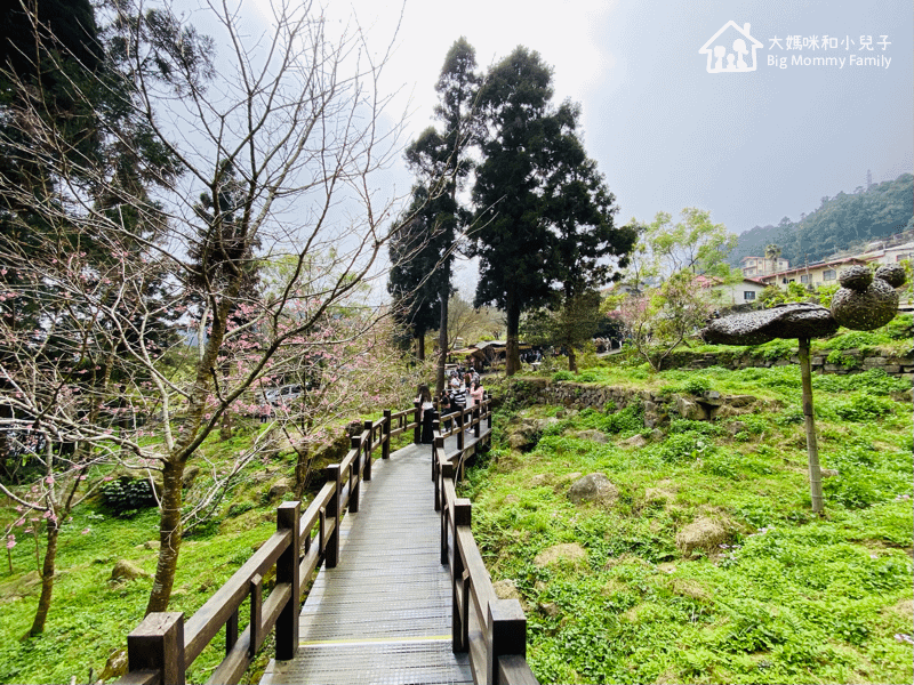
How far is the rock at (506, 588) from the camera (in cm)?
419.5
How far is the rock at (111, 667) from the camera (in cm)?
393.0
